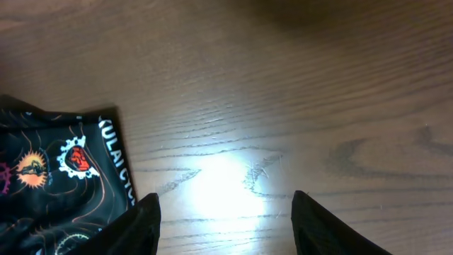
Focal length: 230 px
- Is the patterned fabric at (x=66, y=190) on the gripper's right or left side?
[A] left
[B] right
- [A] left
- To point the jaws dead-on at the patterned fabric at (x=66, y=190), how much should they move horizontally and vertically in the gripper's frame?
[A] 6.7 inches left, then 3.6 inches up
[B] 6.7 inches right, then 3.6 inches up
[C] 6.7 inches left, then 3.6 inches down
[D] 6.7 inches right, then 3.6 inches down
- [C] 6.7 inches left, then 3.6 inches down
